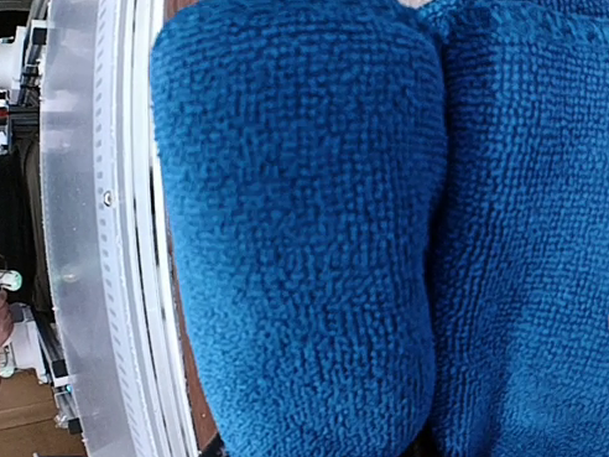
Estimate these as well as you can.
farther one between pixel (x=3, y=352) and pixel (x=357, y=112)	pixel (x=3, y=352)
pixel (x=3, y=352) ↔ pixel (x=357, y=112) distance (cm)	104
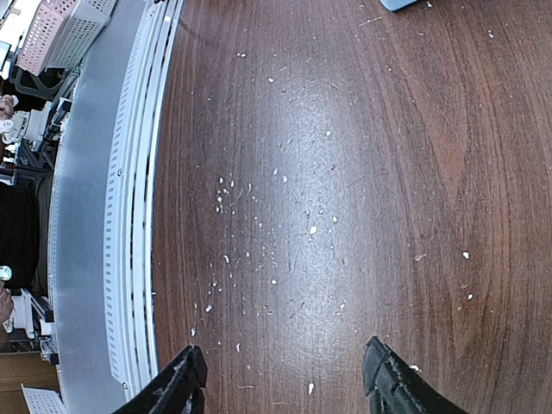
farther one between pixel (x=309, y=352) and pixel (x=410, y=401)	pixel (x=309, y=352)
pixel (x=170, y=329) ↔ pixel (x=375, y=151) distance (cm)	24
